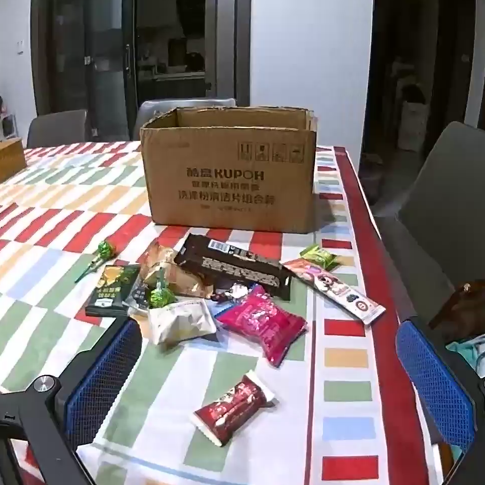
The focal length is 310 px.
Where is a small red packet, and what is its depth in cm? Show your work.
Location: (254, 318)
Opposite edges: (239, 303), (291, 345)
Apparent size = sqrt((291 - 239)^2 + (345 - 303)^2) = 67 px
Real size: about 6.2 cm
Distance from the camera = focal length * real size / apparent size = 310 * 6.2 / 67 = 28.7 cm
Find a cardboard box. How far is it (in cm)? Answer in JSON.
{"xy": [218, 168], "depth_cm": 39.1}
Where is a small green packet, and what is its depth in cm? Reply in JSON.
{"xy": [114, 284], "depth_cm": 31.6}
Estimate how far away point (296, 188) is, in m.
0.398
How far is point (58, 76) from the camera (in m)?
1.623
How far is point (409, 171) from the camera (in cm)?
281.5
